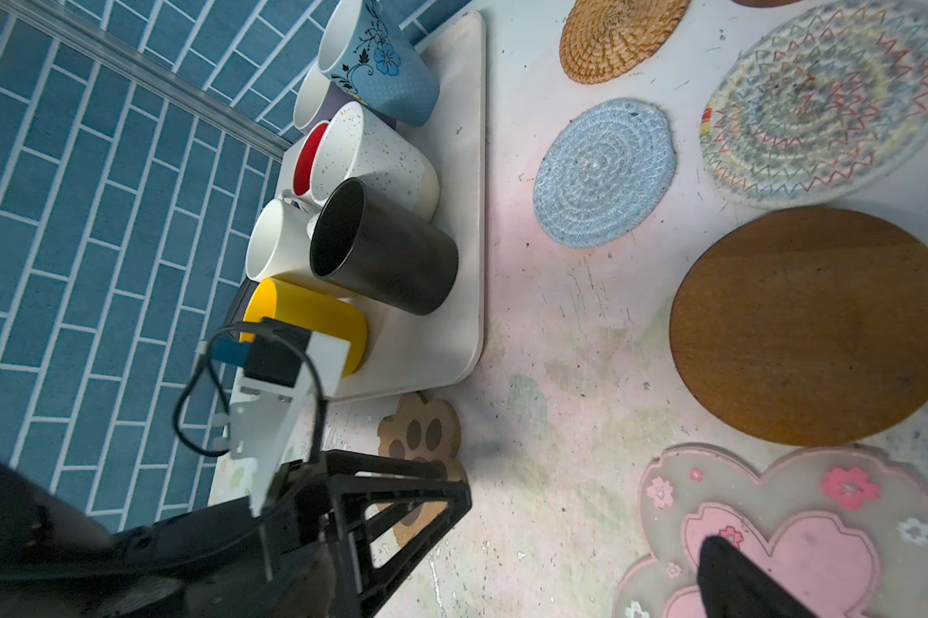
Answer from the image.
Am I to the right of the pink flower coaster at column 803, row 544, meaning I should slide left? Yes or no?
no
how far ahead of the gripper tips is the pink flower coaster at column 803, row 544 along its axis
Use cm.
5.0 cm
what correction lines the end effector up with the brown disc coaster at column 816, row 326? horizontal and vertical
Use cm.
14.5 cm to the right, 1.6 cm up
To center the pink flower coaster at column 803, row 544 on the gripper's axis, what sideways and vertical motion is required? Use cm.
13.5 cm to the right, 6.5 cm down
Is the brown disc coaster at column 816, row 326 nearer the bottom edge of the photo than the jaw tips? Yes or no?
no
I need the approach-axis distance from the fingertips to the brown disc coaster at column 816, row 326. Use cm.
9.8 cm
